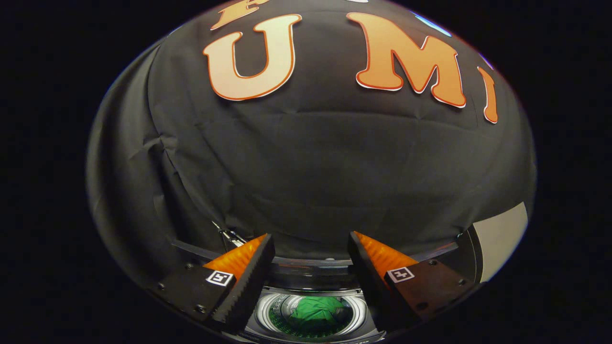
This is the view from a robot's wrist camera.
The estimated depth of pixel x=278, y=145 from the camera is 17.3 inches.
The range from the camera to pixel x=317, y=217 is 23.8 inches.
The estimated depth of pixel x=397, y=231 from the camera is 24.0 inches.
A string stretched from pixel x=397, y=231 to pixel x=264, y=121 would measure 30.3 inches.
Between pixel x=248, y=216 and pixel x=264, y=121, the one lying at greater depth is pixel x=248, y=216.
